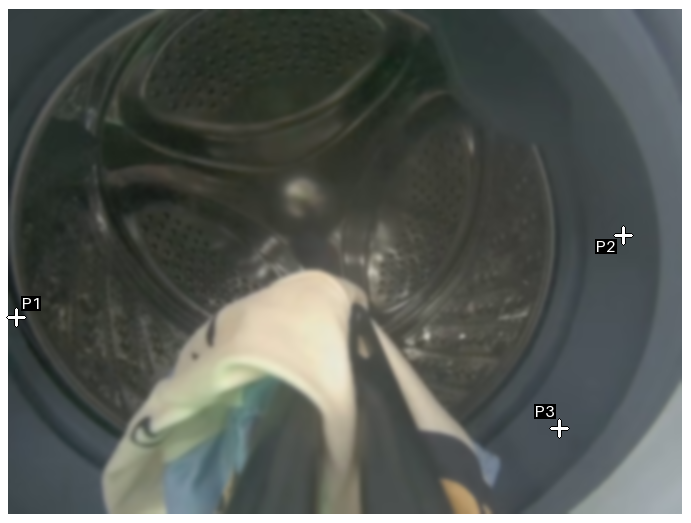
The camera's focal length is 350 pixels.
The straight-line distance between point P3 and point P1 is 28.9 cm.
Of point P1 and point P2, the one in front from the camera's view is point P2.
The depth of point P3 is 16.6 cm.
